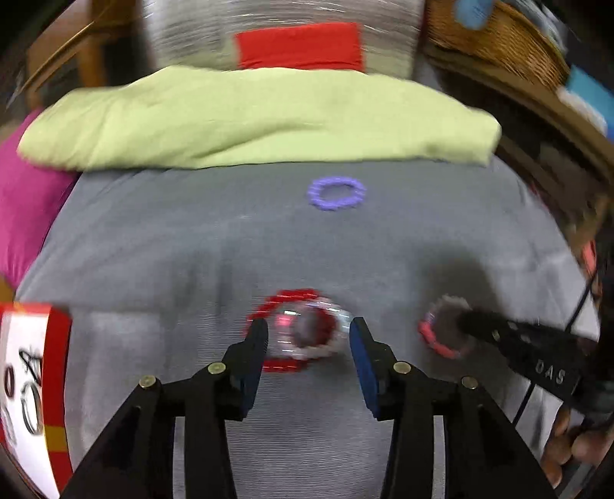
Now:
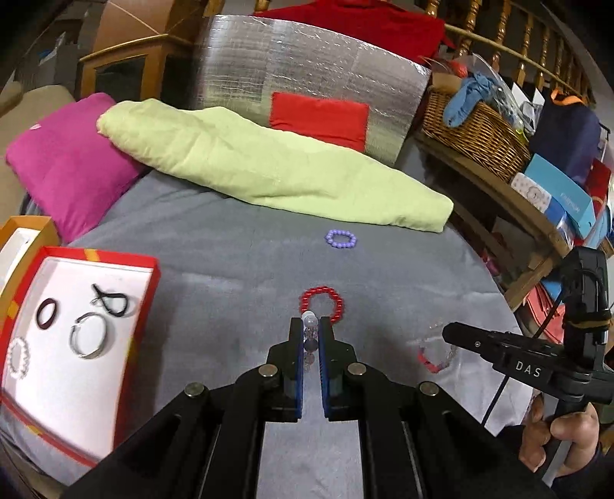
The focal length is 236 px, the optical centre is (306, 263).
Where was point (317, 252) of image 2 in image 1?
[293, 227]
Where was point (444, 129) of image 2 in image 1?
[460, 33]
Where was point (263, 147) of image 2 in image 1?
[201, 87]
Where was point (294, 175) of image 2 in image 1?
[247, 110]
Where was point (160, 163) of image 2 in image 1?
[76, 162]
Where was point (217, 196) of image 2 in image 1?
[152, 173]
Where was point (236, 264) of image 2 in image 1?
[156, 282]
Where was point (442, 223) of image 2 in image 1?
[488, 150]
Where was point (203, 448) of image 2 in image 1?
on the gripper
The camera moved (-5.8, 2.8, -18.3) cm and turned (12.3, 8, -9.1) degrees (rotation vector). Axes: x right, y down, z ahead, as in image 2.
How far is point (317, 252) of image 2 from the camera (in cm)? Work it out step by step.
Match in image 1: (293, 227)
Lens distortion: small
Without the rotation = (293, 227) rotated by (-12.3, -8, 9.1) degrees = (262, 273)
Shift in x = 262 - 317 = -55 px
Pixels from centre = 262 - 306 = -44 px
Depth = (focal length * move right - pixels from centre * move ahead) / shift = (236 * (-5.8) - (-44) * (-18.3)) / (-55) = (-1368.8 - 805.2) / (-55) = -2174 / (-55) = 39.5 cm
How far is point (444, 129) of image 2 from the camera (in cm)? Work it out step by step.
Match in image 1: (460, 33)
Lens distortion: too large to triangulate
Depth ≈ 63.2 cm
